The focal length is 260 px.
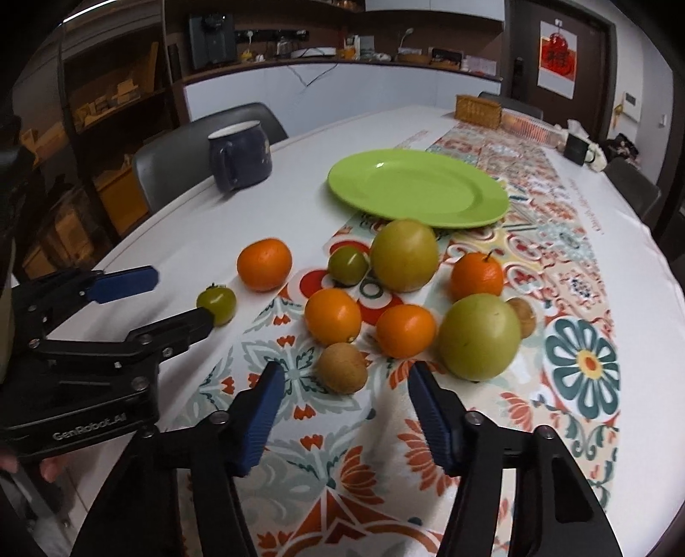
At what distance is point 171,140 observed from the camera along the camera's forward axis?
351mm

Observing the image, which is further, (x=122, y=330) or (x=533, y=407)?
(x=122, y=330)

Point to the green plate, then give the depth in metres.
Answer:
(417,187), 0.299 metres

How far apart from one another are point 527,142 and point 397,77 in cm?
143.2

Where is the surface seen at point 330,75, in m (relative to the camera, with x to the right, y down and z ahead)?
(-0.088, -1.219, 1.089)

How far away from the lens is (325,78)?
42.25 inches

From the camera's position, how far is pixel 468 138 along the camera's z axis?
0.527m

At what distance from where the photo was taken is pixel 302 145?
46.9cm

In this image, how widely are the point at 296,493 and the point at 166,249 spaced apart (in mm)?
280

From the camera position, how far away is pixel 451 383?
0.142 m

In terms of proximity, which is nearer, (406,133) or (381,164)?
(381,164)

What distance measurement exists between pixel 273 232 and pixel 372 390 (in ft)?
0.600

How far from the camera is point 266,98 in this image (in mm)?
876

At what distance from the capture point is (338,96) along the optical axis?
4.043 ft

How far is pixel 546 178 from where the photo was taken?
379mm

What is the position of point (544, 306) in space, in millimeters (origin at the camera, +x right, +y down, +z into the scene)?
(165, 10, 175)

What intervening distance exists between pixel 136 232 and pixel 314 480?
15.25 inches

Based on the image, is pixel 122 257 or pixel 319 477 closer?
pixel 319 477

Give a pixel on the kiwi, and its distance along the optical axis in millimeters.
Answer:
(342, 367), 130 millimeters
